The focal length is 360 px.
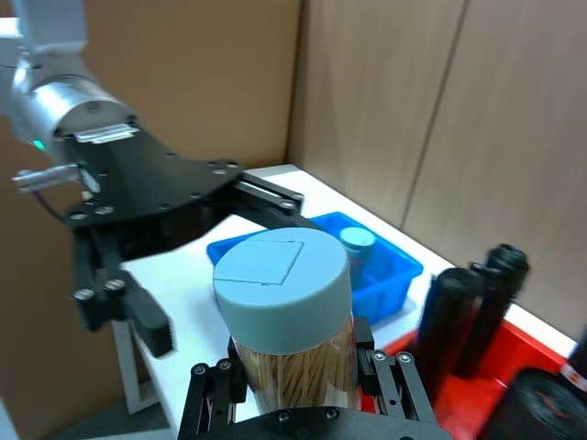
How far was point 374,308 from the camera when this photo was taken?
453 millimetres

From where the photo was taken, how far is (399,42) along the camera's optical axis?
0.619 m

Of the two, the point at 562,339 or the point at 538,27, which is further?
the point at 562,339

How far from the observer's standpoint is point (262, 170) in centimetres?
89.7

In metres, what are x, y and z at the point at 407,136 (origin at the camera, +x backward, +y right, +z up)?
(-0.648, 0.208, 0.152)

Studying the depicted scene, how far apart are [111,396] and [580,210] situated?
1.128 m

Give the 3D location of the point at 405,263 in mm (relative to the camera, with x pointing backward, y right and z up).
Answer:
(-492, 155, -59)

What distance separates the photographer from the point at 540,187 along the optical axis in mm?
489

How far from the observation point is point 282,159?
96.2 centimetres

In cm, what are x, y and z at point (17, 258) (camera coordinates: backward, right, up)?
(-67.8, -51.9, -7.1)

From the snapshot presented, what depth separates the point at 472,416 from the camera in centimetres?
36.7

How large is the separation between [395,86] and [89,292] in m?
0.638

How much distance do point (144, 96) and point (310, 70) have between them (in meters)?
0.362

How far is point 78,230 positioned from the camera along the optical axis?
0.488 feet

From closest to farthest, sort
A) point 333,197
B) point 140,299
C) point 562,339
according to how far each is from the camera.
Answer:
point 140,299, point 562,339, point 333,197

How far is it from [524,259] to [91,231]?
36.5 centimetres

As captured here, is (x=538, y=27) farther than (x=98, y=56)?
No

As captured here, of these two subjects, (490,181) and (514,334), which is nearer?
(514,334)

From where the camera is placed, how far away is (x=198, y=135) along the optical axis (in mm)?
800

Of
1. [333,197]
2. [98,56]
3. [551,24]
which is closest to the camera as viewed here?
[551,24]

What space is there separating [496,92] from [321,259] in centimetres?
52.3

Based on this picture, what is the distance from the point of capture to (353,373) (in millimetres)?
134

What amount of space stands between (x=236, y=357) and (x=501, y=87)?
53.9cm
